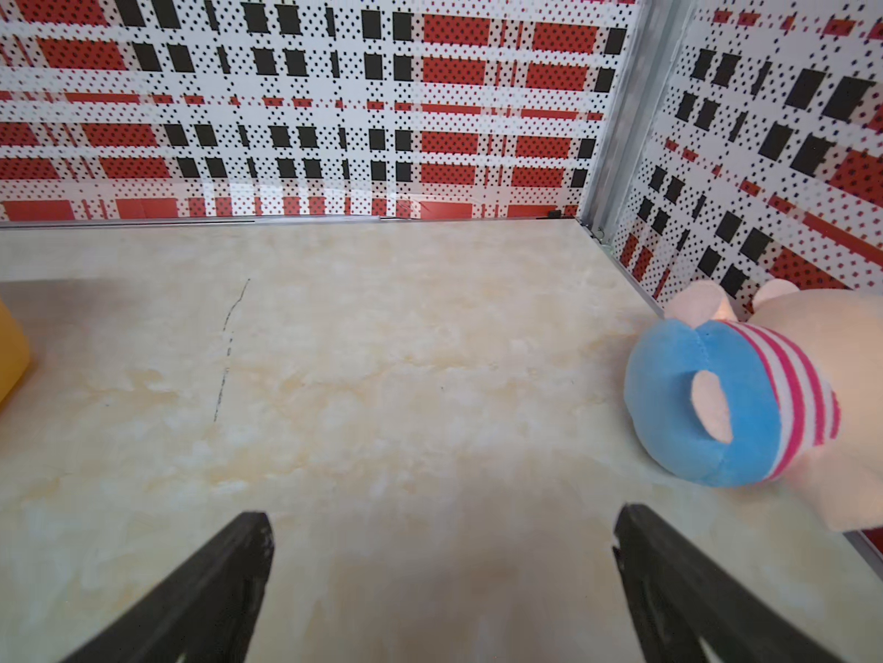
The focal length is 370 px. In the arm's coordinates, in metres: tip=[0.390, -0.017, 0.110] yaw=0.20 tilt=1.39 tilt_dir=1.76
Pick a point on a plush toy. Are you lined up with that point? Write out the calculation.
Plush toy: at (819, 394)
Where the gripper would land if lowered vertically: (431, 661)
Gap right in the picture ≈ 0.187 m
Gap up in the picture ≈ 0.081 m
Picture right, in the arm's axes = (cos(yaw), sin(yaw)) = (cos(0.20), sin(0.20)) = (0.980, 0.199)
Picture up, in the arm's axes = (-sin(yaw), cos(yaw)) = (-0.199, 0.980)
Move = gap right × picture right + gap up × picture up = 0.187 × (0.980, 0.199) + 0.081 × (-0.199, 0.980) = (0.167, 0.117) m
Goal = tip + move = (0.390, -0.017) + (0.167, 0.117) = (0.557, 0.100) m
Distance to move = √(0.167² + 0.117²) = 0.204 m
Lined up (within 0.02 m)? 0.204 ≥ 0.02, so no
